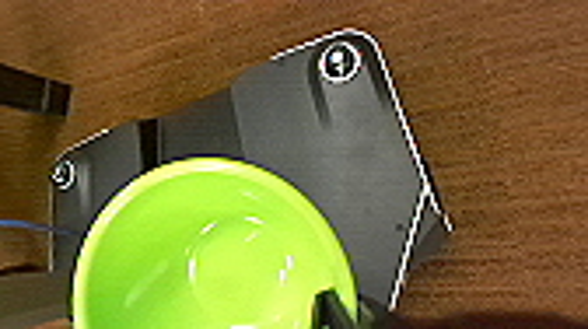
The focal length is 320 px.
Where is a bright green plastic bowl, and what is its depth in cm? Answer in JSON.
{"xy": [211, 253], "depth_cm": 17.1}
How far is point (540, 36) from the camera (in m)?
0.570
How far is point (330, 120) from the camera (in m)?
0.425
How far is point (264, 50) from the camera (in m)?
0.746
